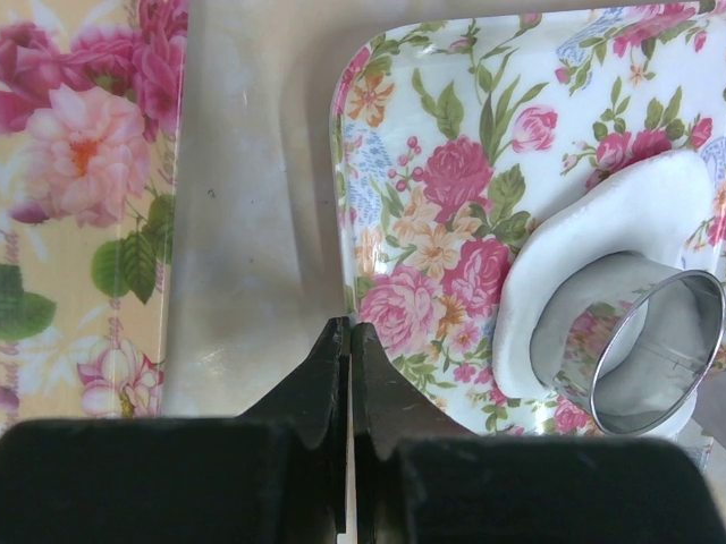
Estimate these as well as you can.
the yellow floral tray at (x=8, y=227) camera depth = 110 mm
the point at (x=553, y=431) range from camera = 230 mm
the point at (x=429, y=121) distance from lens = 150 mm
direct distance the yellow floral tray at (x=8, y=227)–the point at (x=405, y=220) = 107 mm
distance between the point at (x=474, y=172) and the point at (x=429, y=121) = 25 mm
the point at (x=509, y=92) range from camera = 158 mm
the point at (x=405, y=220) vs the point at (x=514, y=383) nearer = the point at (x=405, y=220)
